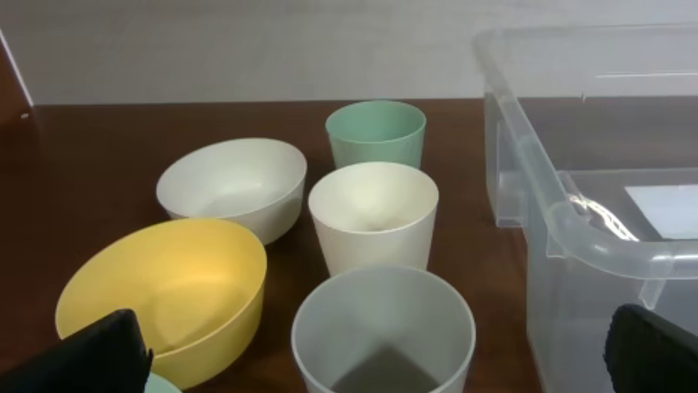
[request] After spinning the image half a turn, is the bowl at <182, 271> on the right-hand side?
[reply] yes
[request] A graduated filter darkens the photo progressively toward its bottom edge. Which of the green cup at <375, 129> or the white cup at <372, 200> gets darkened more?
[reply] the white cup
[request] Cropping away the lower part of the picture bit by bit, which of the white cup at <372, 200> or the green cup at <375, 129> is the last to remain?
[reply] the green cup
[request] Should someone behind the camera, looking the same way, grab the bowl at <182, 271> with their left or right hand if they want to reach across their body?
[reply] right
